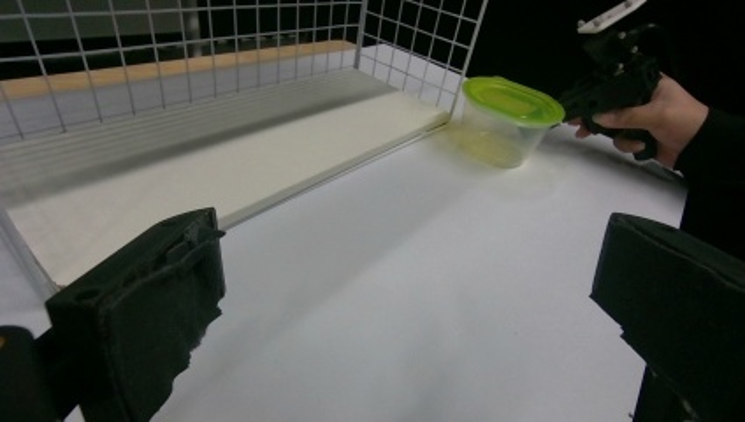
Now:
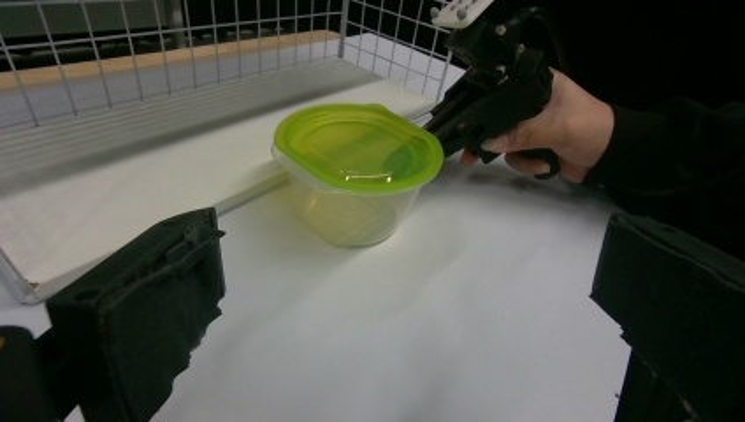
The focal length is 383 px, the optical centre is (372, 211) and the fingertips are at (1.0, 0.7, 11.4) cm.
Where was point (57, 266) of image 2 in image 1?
[82, 269]
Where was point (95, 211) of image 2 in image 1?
[120, 217]
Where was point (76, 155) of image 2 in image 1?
[102, 161]
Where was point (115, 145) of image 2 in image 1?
[138, 151]
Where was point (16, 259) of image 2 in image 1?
[45, 262]
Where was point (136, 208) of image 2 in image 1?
[158, 214]
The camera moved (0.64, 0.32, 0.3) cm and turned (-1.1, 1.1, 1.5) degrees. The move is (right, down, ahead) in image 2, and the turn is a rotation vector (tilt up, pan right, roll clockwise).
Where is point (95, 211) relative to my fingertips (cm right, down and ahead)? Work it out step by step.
In image 1: (120, 217)
Lens distortion: small
With the camera's turn undone = (120, 217) rotated by (1.1, -1.1, -1.5) degrees = (110, 216)
Disparity in x = 110 - 95 = 15 px
Pixels from centre = 110 - 372 = -262 px
Depth = (focal length * move right - pixels from centre * move ahead) / disparity = (383 * 0.64 - (-262) * 0.3) / 15 = (245.12 - (-78.6)) / 15 = 323.72 / 15 = 21.6 cm
Right of the camera: about -15.8 cm
Down from the camera: about 0.0 cm
Offset = (right, down, depth) - fingertips = (-15.8, 0.0, 21.6) - (1.0, 0.7, 11.4) = (-16.8, -0.7, 10.2) cm
Would closing now pinch that exact spot? no
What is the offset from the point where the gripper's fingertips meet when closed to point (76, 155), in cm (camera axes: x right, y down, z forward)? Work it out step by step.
In image 1: (102, 161)
Lens distortion: small
With the camera's turn undone = (102, 161) rotated by (1.1, -1.1, -1.5) degrees = (89, 160)
Disparity in x = 89 - 76 = 13 px
Pixels from centre = 89 - 372 = -283 px
Depth = (focal length * move right - pixels from centre * move ahead) / disparity = (383 * 0.64 - (-283) * 0.3) / 13 = (245.12 - (-84.9)) / 13 = 330.02 / 13 = 25.4 cm
Right of the camera: about -19.9 cm
Down from the camera: about -3.8 cm
Offset = (right, down, depth) - fingertips = (-19.9, -3.8, 25.4) - (1.0, 0.7, 11.4) = (-20.9, -4.5, 14.0) cm
Would closing now pinch that exact spot? no
